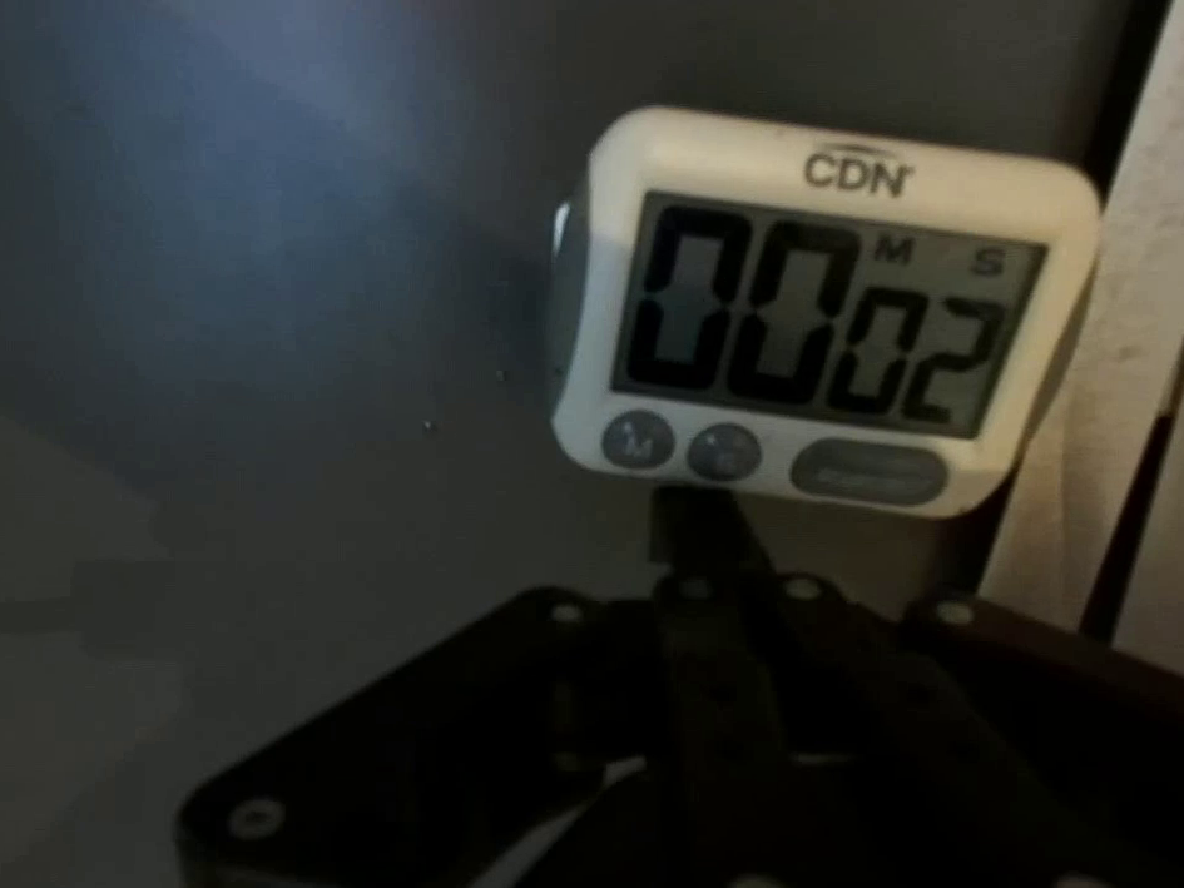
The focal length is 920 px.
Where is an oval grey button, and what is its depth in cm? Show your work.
Pixel: (867, 472)
Opposite edges: (795, 462), (945, 483)
Size in pixels = sqrt((945 - 795)^2 + (483 - 462)^2) = 151 px
True size ≈ 2.6 cm
Depth = focal length * true size / size in pixels = 920 * 2.6 / 151 = 15.8 cm
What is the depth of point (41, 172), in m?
0.172
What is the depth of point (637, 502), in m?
0.192
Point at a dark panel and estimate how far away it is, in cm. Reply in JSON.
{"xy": [278, 413], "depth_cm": 19.0}
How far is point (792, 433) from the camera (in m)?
0.158
